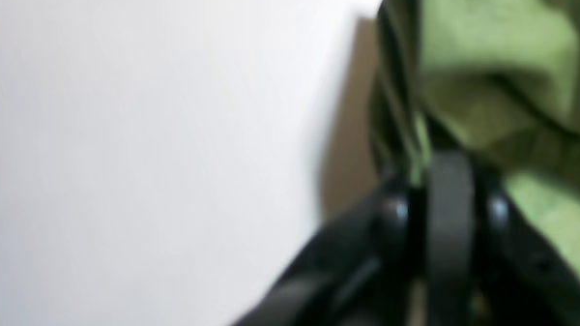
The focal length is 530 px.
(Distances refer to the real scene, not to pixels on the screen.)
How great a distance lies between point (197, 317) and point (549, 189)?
9.2 centimetres

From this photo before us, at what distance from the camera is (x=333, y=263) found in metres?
0.09

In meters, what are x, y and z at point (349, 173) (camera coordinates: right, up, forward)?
(0.015, -0.003, 0.137)

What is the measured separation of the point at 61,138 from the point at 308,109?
0.06m

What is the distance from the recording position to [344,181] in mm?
136

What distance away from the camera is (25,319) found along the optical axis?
0.436 feet

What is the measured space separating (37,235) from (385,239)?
8.6 centimetres

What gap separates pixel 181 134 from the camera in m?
0.14

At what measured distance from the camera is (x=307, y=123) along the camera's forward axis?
0.14 metres

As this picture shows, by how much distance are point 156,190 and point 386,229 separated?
0.07m

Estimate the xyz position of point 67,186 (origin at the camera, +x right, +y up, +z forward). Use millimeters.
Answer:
(-51, -6, 142)

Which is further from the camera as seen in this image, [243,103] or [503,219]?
[243,103]

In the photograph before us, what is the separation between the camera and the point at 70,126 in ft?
0.48

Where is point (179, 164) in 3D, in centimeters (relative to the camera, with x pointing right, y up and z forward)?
(-2.6, -0.1, 14.2)

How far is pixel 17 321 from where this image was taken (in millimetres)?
133

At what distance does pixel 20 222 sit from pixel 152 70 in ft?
0.15

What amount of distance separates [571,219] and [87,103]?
12.5cm

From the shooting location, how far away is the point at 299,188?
137mm

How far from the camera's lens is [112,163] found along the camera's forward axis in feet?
0.47
